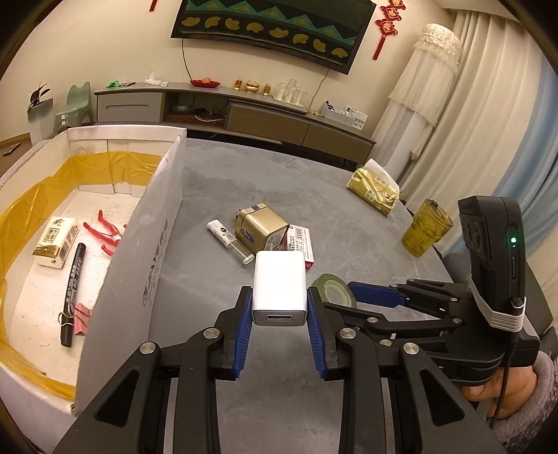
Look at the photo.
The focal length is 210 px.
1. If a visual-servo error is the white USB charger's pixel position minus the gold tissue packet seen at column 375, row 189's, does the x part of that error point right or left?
left
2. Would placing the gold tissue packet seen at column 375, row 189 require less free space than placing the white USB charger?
no
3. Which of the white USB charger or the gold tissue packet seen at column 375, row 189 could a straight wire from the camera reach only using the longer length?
the gold tissue packet
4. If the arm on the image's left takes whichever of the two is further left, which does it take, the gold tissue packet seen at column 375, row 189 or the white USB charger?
the white USB charger
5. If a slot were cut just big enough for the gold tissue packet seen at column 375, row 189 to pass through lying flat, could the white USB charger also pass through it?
yes
